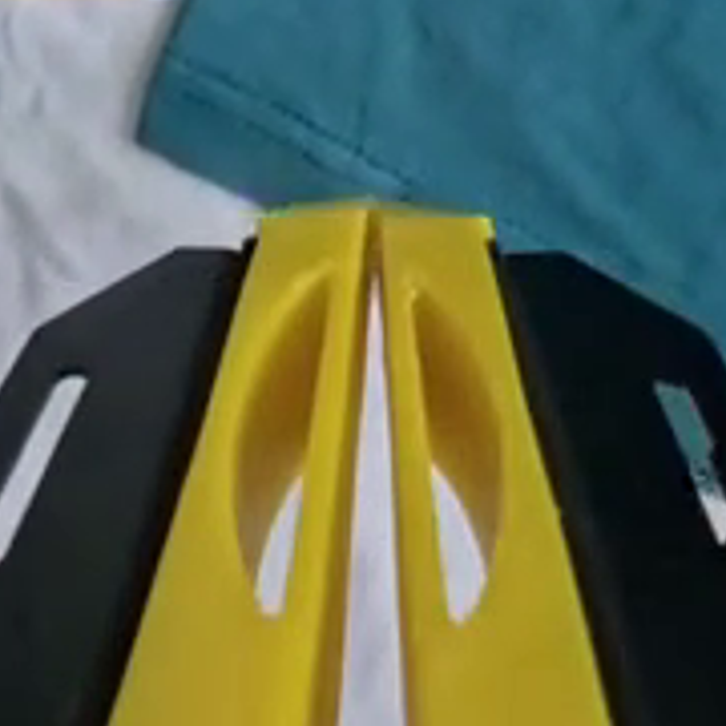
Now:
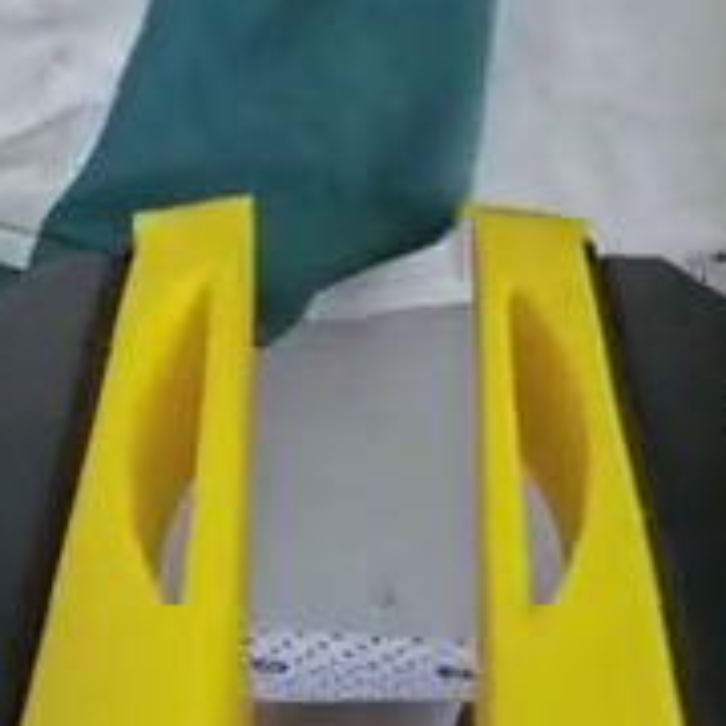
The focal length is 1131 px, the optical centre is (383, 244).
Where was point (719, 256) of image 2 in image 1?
out of view
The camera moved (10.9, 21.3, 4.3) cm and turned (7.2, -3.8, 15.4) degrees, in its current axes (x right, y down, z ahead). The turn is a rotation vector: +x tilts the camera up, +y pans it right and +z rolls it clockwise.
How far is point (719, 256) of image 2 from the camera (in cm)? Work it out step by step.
Match in image 1: out of view, so can't triangulate
Depth by eye ≈ 22.2 cm
